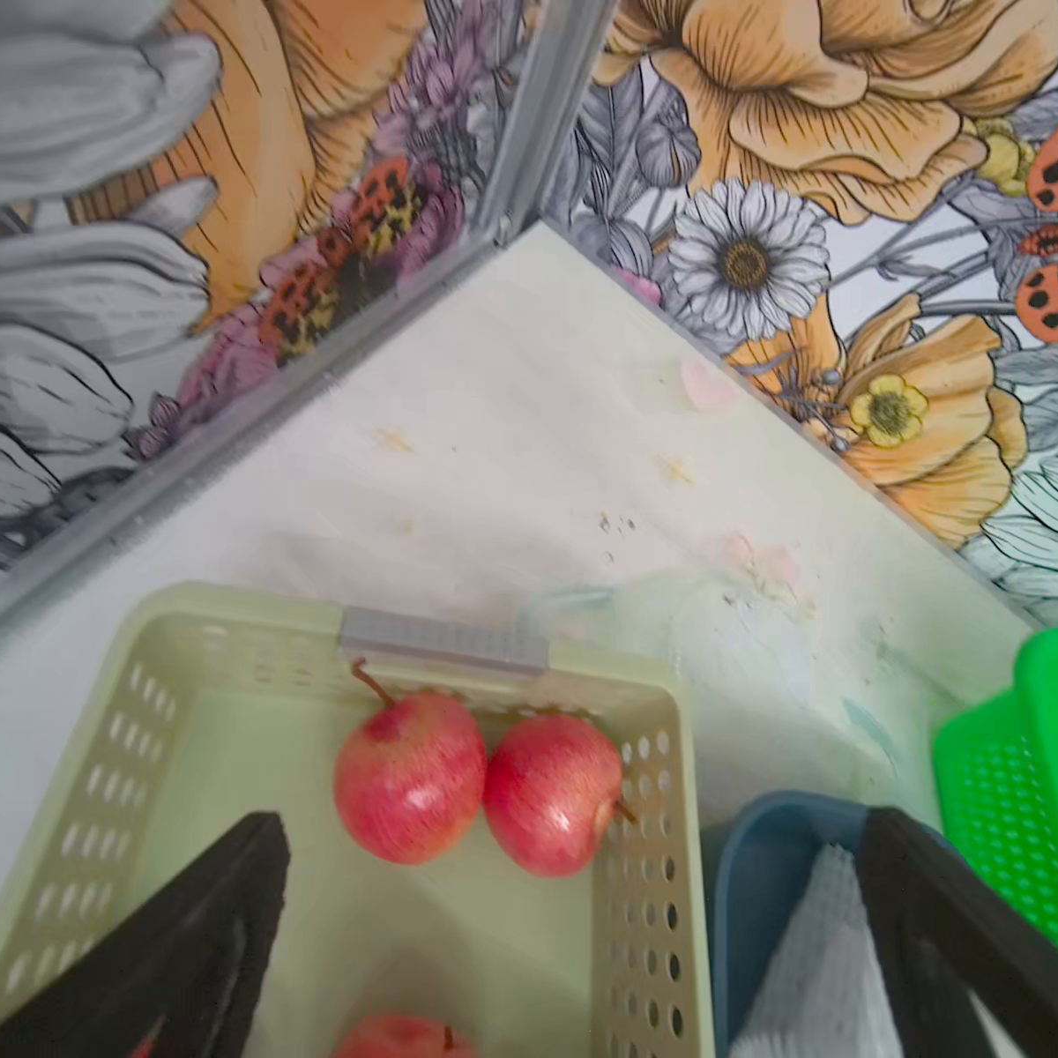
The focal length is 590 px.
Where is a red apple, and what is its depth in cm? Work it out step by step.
Location: (413, 762)
Edges: (338, 754), (484, 779)
Apparent size = sqrt((484 - 338)**2 + (779 - 754)**2) = 148 px
Real size ~ 5.9 cm
Depth = focal length * real size / apparent size = 590 * 5.9 / 148 = 23.5 cm
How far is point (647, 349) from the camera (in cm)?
48.7
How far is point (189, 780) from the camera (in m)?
0.243
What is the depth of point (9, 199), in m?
0.183
